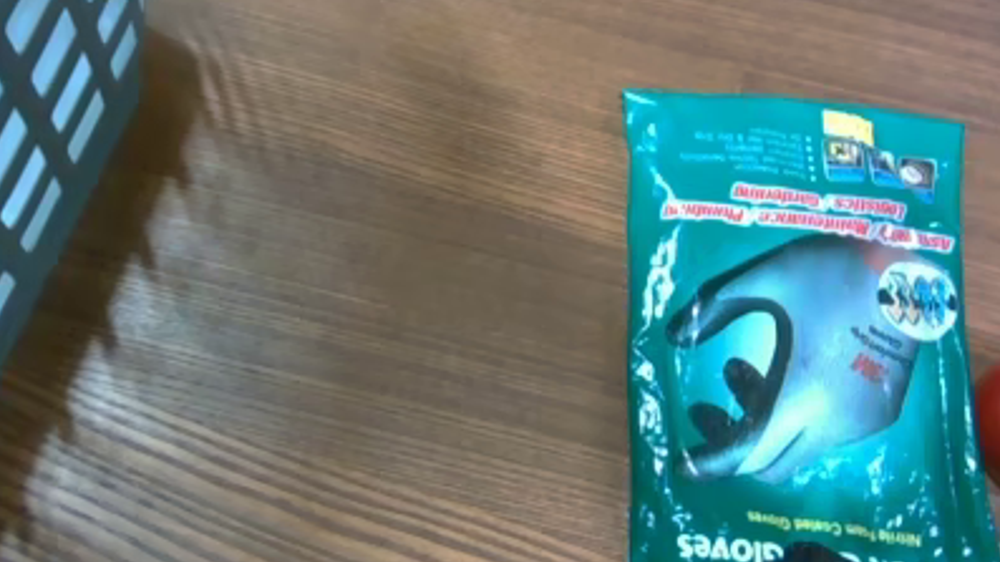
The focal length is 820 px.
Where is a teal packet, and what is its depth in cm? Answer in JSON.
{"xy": [797, 354], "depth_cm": 30.1}
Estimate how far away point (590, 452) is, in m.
0.31
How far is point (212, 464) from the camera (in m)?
0.30
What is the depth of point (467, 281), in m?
0.33
